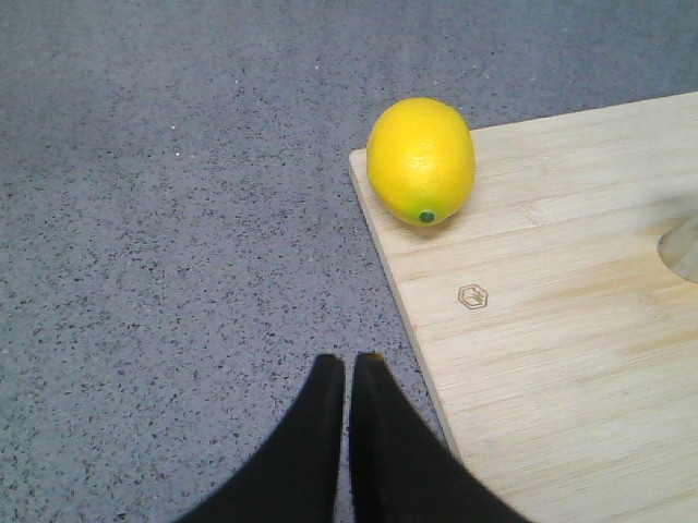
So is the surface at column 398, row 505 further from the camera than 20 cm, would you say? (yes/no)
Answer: no
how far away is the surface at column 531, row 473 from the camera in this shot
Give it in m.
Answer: 0.247 m or so.
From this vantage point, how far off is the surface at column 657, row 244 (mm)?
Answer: 334 mm from the camera.
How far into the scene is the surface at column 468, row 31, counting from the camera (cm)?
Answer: Estimated at 52.3 cm.
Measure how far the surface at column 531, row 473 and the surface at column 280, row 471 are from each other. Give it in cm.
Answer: Looks like 21.3 cm.
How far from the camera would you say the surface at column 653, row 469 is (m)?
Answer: Looks like 0.249 m.
